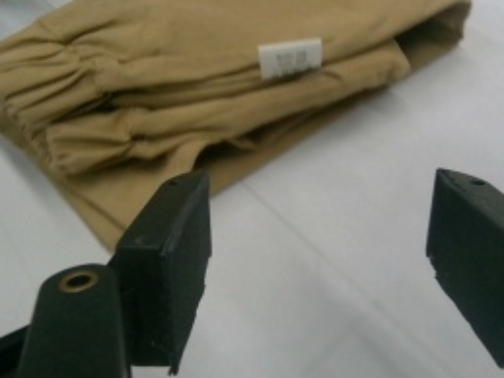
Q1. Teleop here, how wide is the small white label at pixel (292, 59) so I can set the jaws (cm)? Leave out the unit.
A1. 1.4

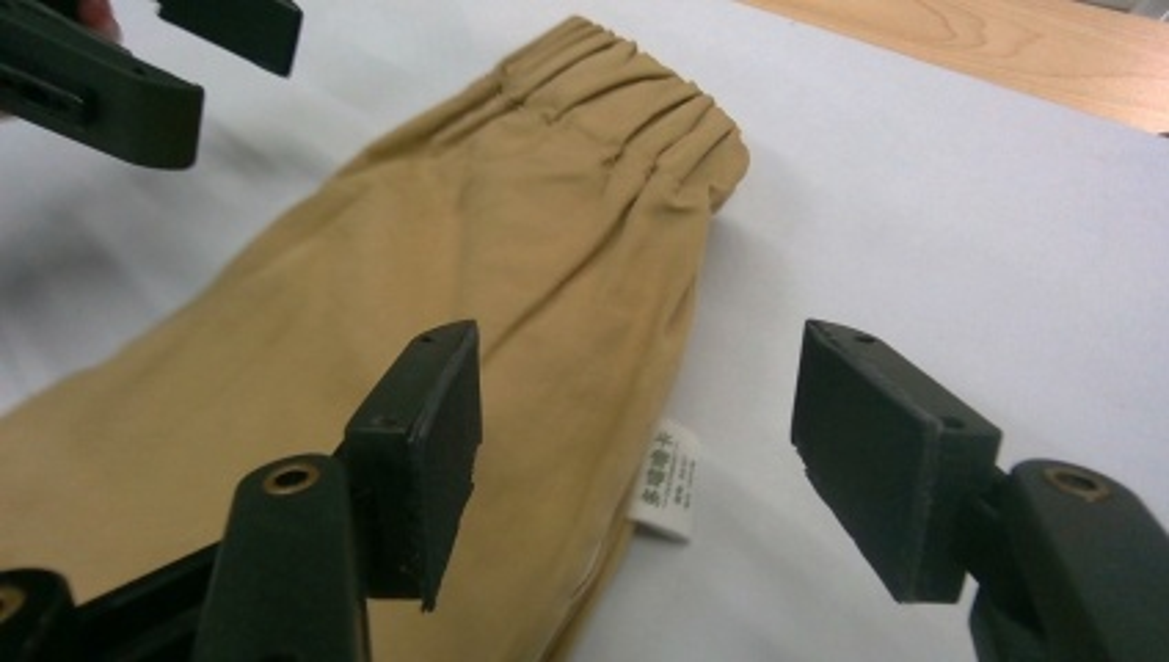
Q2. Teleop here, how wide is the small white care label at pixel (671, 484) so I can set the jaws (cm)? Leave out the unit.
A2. 1.3

